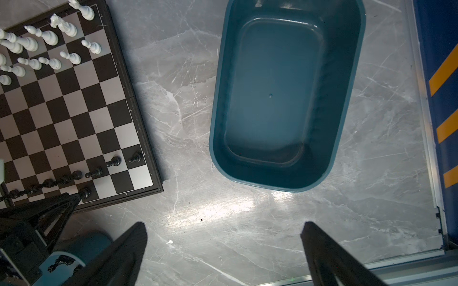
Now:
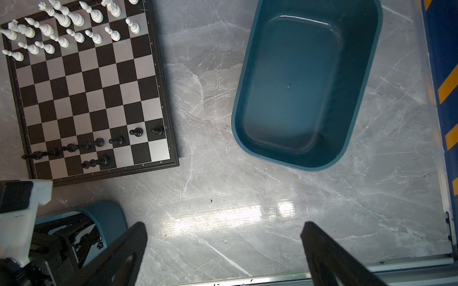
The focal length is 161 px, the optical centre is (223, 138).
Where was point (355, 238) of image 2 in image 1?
[348, 242]
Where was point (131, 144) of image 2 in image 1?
[110, 173]
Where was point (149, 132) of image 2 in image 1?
[127, 160]
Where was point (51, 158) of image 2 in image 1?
[29, 195]
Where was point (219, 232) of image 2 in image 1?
[212, 250]
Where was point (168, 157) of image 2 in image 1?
[151, 183]
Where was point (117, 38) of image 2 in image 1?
[77, 62]
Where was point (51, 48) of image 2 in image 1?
[6, 79]
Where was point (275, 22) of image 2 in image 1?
[250, 26]
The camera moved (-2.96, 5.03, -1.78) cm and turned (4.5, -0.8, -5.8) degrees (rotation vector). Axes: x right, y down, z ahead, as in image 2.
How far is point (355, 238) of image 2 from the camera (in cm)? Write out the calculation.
Same point in image 1: (348, 242)
Lens distortion: small, but non-square pixels can throw off triangulation
Depth by eye ~ 28.5 cm
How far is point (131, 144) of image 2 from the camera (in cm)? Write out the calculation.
Same point in image 1: (110, 173)
Lens distortion: small
Without the rotation = (110, 173) rotated by (-4.5, 0.8, 5.8) degrees = (108, 174)
Parallax in y = 174 - 144 = 30 px
Pixels from centre = 174 - 138 = 36 px
Depth = (focal length * move down - pixels from centre * move ahead) / parallax = (161 * 5.03 - 36 * (-1.78)) / 30 = (809.83 - (-64.08)) / 30 = 873.91 / 30 = 29.1 cm
